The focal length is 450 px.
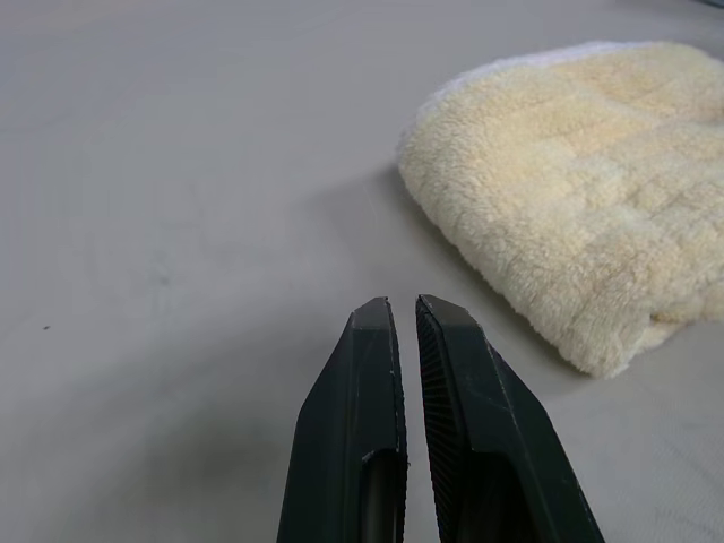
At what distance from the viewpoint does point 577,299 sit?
12.7cm

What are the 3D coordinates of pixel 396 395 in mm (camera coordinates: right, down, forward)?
(5, 18, 67)

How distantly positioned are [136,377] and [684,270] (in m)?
0.167

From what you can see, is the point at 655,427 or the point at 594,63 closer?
the point at 655,427

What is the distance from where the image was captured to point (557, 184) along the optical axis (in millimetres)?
142

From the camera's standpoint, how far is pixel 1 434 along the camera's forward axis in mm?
130

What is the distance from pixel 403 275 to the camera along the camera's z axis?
0.536ft

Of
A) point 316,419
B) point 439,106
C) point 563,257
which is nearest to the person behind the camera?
point 316,419

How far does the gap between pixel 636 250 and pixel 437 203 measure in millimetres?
61

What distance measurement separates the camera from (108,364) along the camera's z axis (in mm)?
145

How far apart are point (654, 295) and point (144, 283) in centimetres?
17.2

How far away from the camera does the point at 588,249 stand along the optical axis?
0.123 m

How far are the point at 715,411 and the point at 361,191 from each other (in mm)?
148

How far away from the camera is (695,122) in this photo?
0.556 feet

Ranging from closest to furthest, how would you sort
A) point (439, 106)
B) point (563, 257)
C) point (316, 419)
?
point (316, 419)
point (563, 257)
point (439, 106)

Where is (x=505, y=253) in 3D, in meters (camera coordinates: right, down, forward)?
(0.042, -0.006, 0.130)

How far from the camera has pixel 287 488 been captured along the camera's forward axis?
0.057 metres

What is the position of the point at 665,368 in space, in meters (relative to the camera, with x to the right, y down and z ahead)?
(0.091, 0.028, 0.133)

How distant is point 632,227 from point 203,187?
17.7 cm

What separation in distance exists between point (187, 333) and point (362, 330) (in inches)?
3.72

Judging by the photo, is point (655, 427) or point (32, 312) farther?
point (32, 312)

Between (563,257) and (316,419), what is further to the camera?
(563,257)

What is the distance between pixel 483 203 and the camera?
13.8 centimetres
